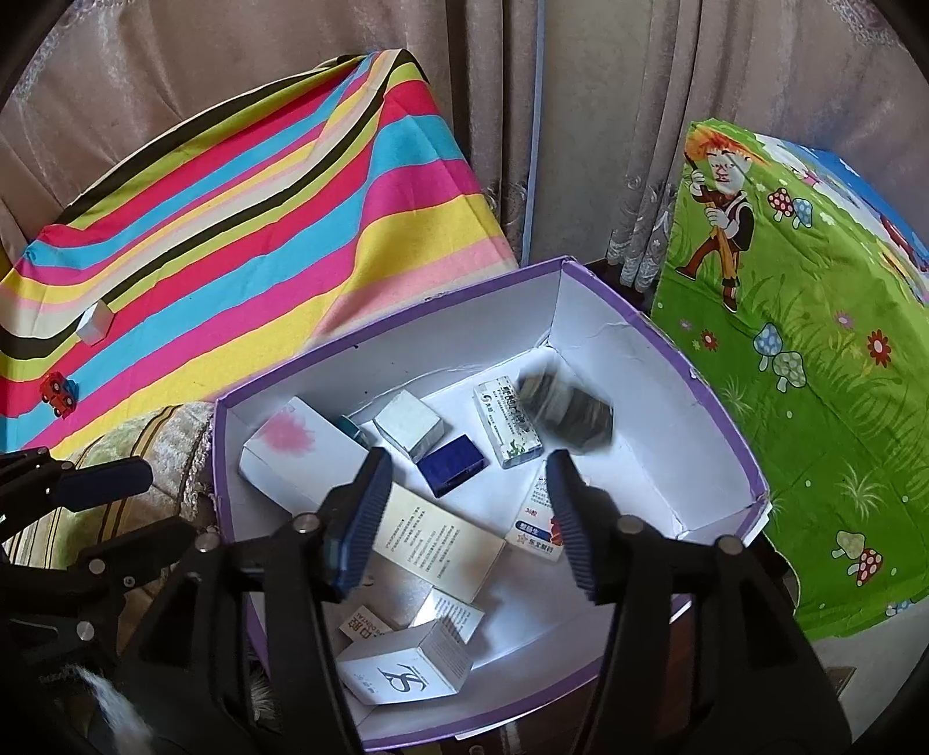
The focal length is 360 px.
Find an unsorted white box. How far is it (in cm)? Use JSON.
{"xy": [407, 423], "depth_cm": 28.1}
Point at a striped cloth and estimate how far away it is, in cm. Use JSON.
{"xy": [320, 200], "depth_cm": 33.5}
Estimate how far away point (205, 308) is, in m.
0.27
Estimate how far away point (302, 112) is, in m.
0.49
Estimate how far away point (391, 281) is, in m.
0.25
